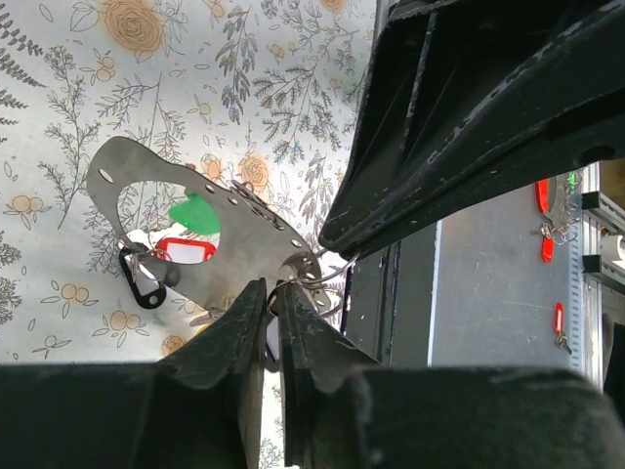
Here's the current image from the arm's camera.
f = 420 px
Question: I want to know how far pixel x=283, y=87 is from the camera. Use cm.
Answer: Around 38cm

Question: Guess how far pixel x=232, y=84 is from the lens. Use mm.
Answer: Around 347mm

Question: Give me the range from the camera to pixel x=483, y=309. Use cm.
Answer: Around 53cm

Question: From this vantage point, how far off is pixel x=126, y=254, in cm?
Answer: Around 28cm

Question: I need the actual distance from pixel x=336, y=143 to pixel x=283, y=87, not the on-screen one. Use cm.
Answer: Around 7cm

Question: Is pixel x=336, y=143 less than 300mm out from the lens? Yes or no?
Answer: No

